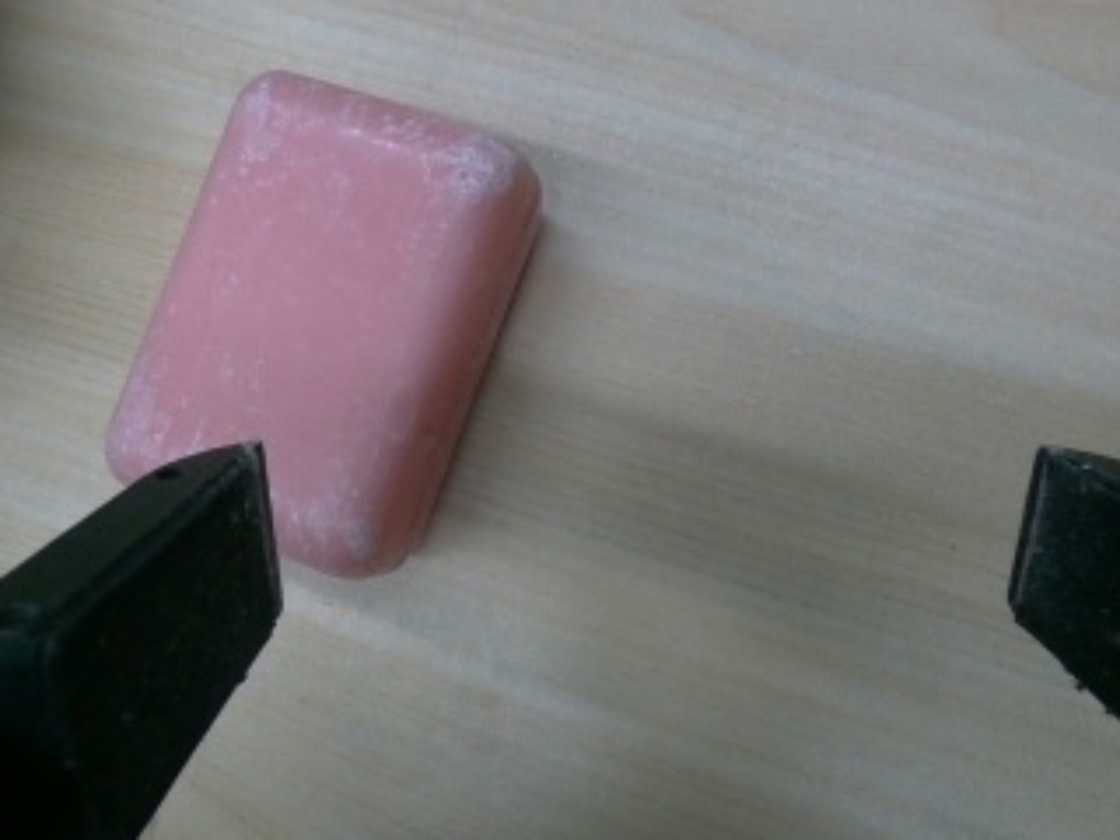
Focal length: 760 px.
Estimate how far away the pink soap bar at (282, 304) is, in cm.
12.5
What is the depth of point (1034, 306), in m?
0.133
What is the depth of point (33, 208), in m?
0.164
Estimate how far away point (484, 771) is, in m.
0.141
